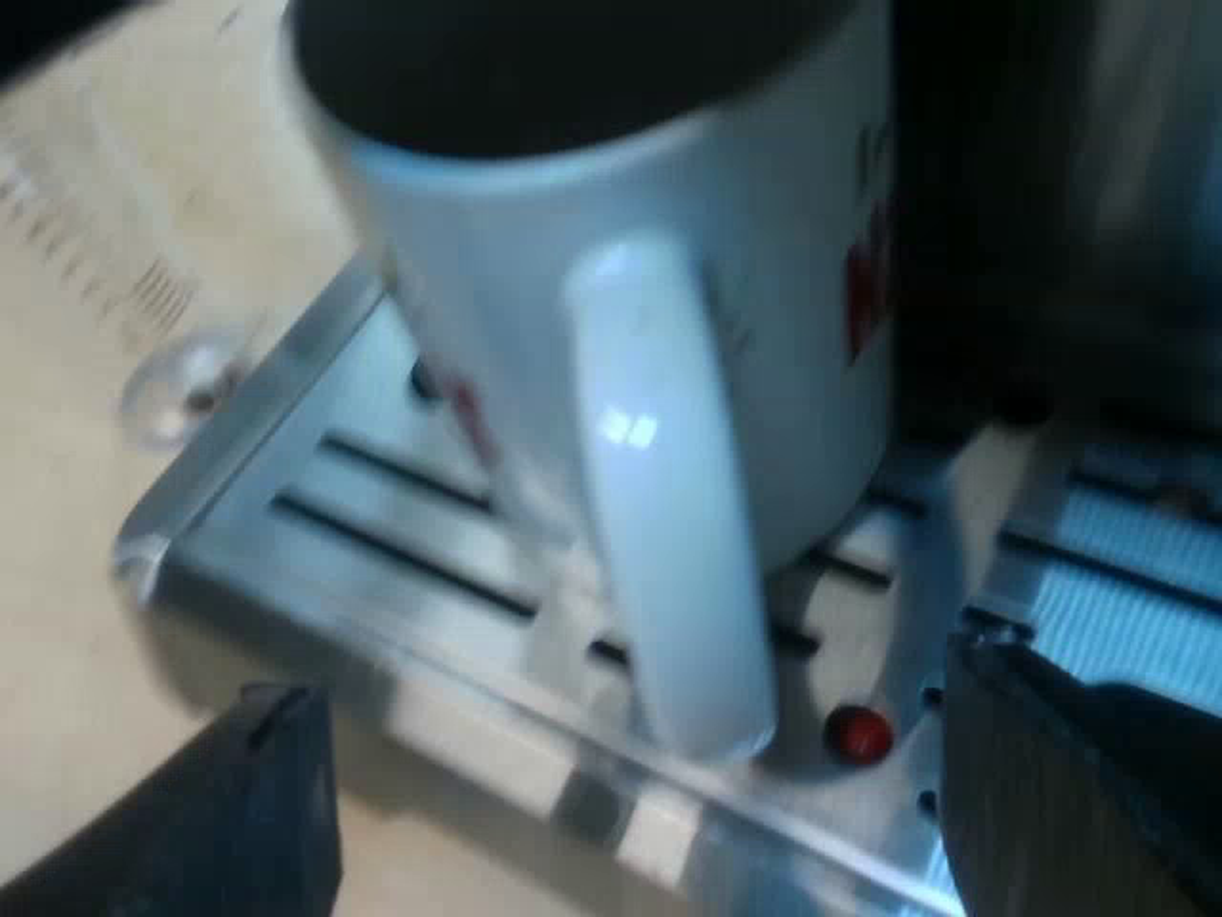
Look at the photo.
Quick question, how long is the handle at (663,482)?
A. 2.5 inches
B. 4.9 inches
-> A. 2.5 inches
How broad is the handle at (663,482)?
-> 0.6 inches
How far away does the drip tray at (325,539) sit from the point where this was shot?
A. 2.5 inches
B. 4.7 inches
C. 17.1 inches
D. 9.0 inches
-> D. 9.0 inches
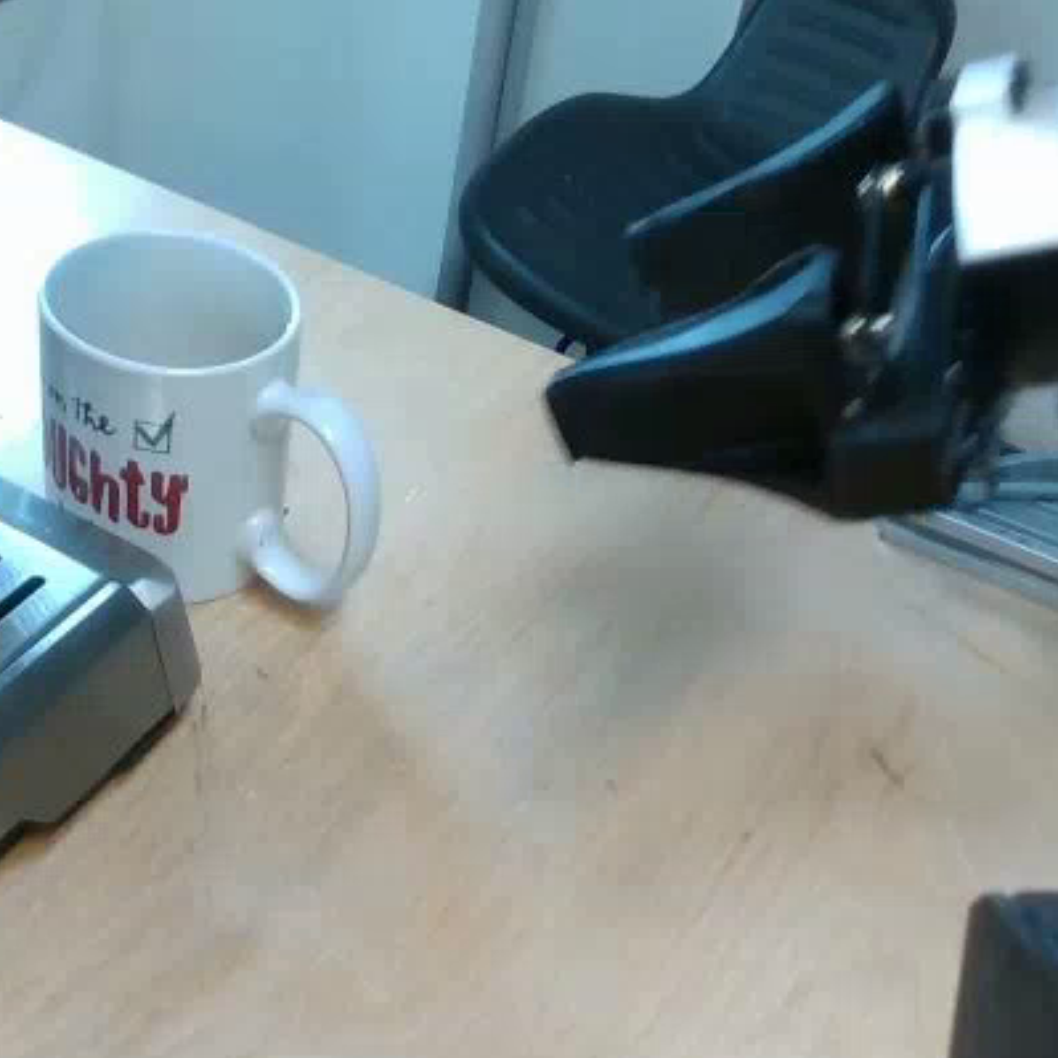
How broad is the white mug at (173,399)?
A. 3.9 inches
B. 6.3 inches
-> A. 3.9 inches
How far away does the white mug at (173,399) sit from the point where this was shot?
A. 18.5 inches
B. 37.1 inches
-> A. 18.5 inches
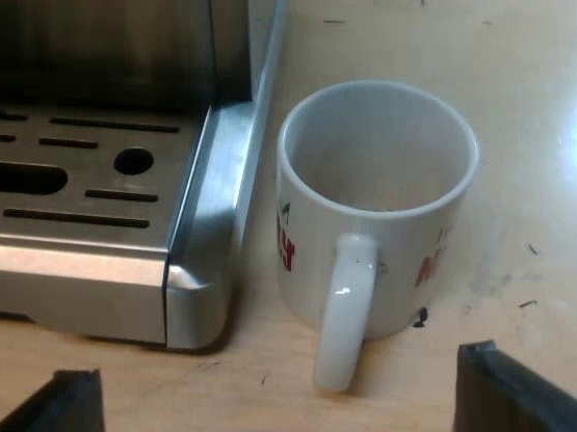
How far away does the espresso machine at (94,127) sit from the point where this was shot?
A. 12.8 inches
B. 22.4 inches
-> A. 12.8 inches
